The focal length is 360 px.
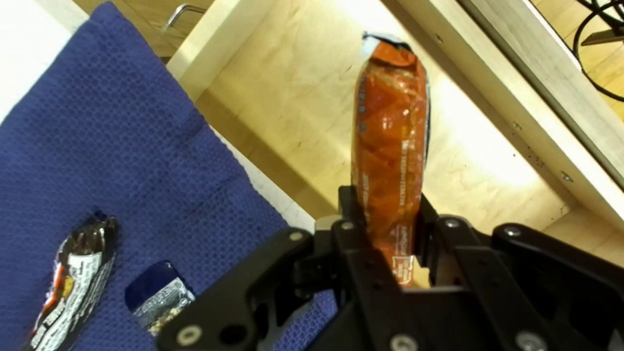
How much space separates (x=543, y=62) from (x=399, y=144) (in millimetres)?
150

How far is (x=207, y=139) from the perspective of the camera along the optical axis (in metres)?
0.201

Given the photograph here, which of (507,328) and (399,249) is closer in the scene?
(507,328)

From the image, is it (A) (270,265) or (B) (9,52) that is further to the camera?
(B) (9,52)

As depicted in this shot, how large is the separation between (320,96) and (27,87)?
22.2 cm

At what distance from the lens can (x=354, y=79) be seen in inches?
13.23

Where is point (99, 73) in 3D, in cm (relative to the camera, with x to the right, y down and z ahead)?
(-11.8, -5.3, 19.4)

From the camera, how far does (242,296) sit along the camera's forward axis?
3.65 inches

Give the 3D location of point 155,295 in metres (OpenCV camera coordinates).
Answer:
(-0.102, 0.079, 0.227)

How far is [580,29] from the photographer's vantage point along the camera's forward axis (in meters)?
0.410

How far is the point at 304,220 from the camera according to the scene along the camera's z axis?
0.809 ft

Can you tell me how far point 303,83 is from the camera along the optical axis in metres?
0.342

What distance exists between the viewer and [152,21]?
0.393 metres

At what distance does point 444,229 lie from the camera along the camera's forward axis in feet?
0.400

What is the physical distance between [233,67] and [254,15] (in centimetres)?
6.3

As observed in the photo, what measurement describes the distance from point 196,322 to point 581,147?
27.1 cm

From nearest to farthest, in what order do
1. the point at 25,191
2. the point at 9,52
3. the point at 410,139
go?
the point at 410,139 → the point at 9,52 → the point at 25,191

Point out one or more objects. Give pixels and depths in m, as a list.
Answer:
- open wooden drawer (292, 97): 0.347 m
- orange-and-white wrapped bar (390, 131): 0.130 m
